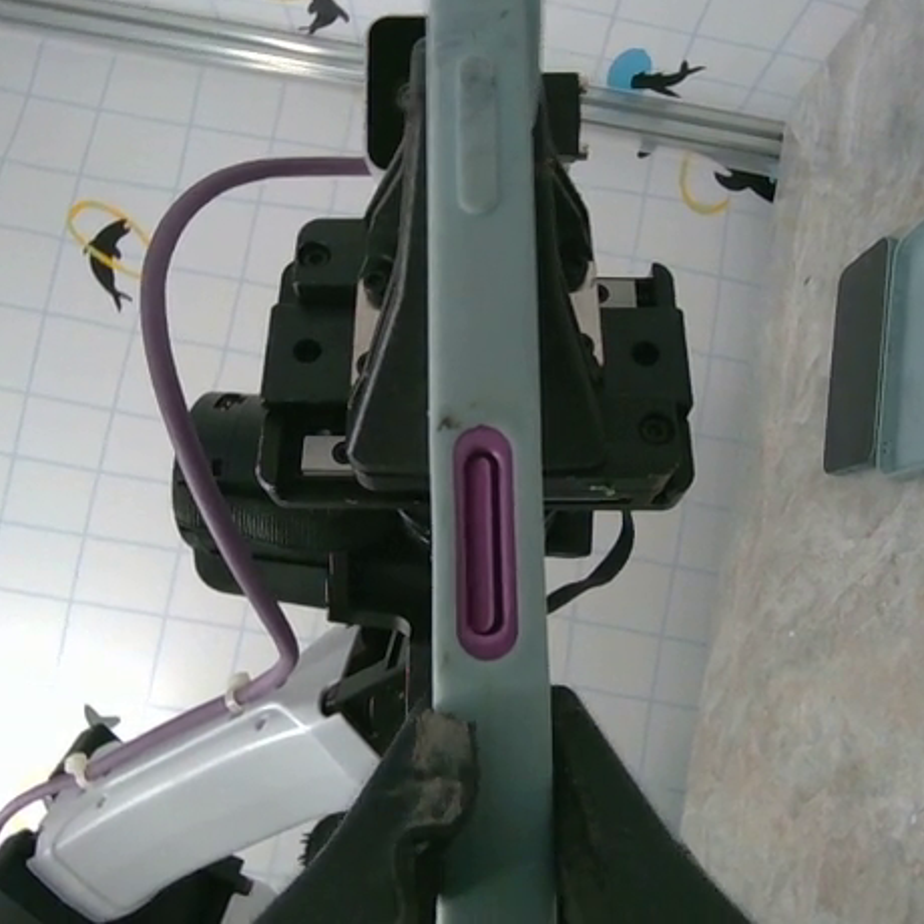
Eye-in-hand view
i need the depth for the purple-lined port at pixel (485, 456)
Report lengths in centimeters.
roughly 7.6 centimeters
